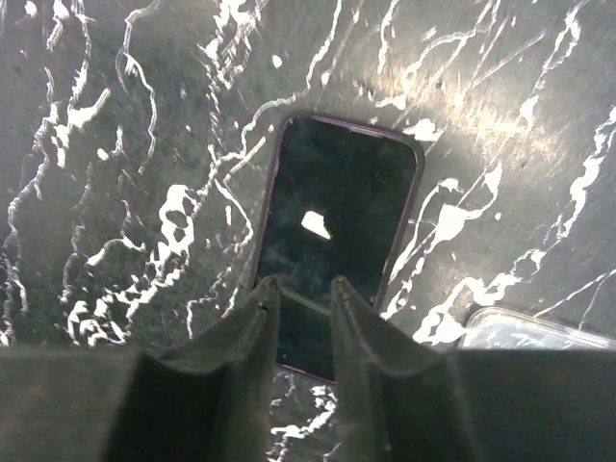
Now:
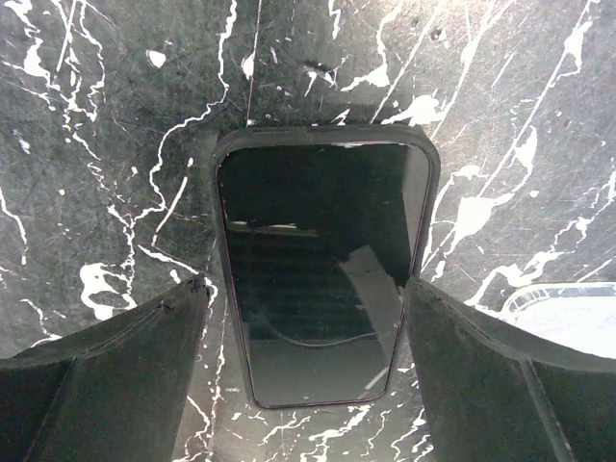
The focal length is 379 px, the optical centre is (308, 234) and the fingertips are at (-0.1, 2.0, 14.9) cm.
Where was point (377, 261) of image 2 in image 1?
[368, 233]
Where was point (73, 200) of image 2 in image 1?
[191, 134]
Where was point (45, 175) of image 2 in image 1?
[183, 114]
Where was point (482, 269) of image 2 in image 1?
[453, 277]
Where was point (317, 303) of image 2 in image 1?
[318, 255]
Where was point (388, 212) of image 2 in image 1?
[383, 190]
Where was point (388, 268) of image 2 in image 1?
[375, 243]
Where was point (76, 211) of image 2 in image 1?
[189, 142]
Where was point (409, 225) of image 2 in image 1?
[398, 206]
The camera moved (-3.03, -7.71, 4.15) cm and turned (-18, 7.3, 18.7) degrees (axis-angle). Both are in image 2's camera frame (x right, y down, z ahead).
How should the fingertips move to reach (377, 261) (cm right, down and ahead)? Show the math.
Match in image 1: (368, 233)
Lens distortion: small
Without the rotation = (368, 233) rotated by (18, -7.3, -18.7) degrees = (298, 100)
Parallax in y = 100 - 261 = -161 px
Pixels from centre = 100 - 234 = -134 px
Depth = (focal length * move down - pixels from centre * move ahead) / parallax = (379 * (-7.71) - (-134) * 4.15) / (-161) = (-2922.09 - (-556.1)) / (-161) = -2365.99 / (-161) = 14.7 cm
Right of the camera = (x - centre x) * depth / focal length = (377 - 308) * 14.7 / 379 = 2.7 cm
Down from the camera = (y - centre y) * depth / focal length = (261 - 234) * 14.7 / 379 = 1.0 cm
Offset = (right, down, depth) - fingertips = (2.7, 1.0, 14.7) - (-0.1, 2.0, 14.9) = (2.8, -1.0, -0.2) cm
Is that point where the fingertips would close? maybe
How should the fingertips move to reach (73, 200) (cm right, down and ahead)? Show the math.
Match in image 1: (191, 134)
Lens distortion: small
Without the rotation = (191, 134) rotated by (18, -7.3, -18.7) degrees = (63, 45)
Parallax in y = 45 - 200 = -155 px
Pixels from centre = 45 - 234 = -189 px
Depth = (focal length * move down - pixels from centre * move ahead) / parallax = (379 * (-7.71) - (-189) * 4.15) / (-155) = (-2922.09 - (-784.35)) / (-155) = -2137.74 / (-155) = 13.8 cm
Right of the camera: about -8.7 cm
Down from the camera: about -1.3 cm
Offset = (right, down, depth) - fingertips = (-8.7, -1.3, 13.8) - (-0.1, 2.0, 14.9) = (-8.6, -3.3, -1.1) cm
Is that point where the fingertips would close? no
